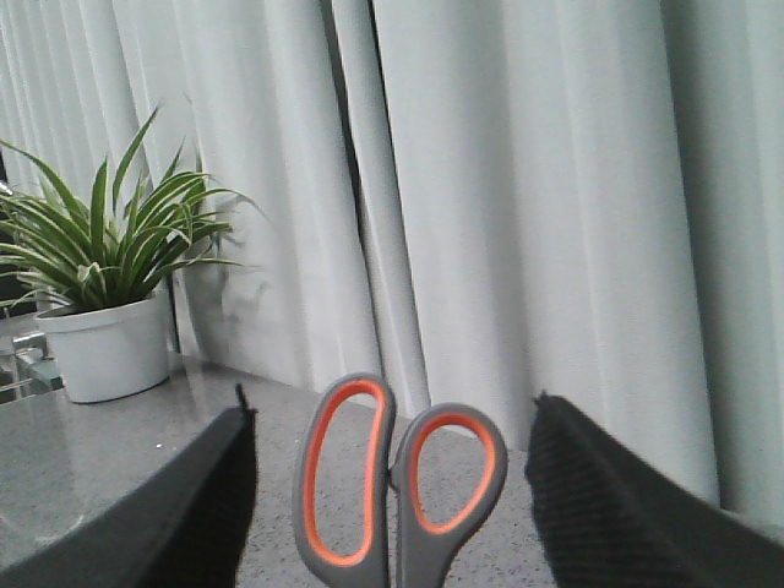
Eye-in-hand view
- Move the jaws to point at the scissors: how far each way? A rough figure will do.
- 0.01 meters to the right, then 0.08 meters down.
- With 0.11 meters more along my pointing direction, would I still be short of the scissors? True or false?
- False.
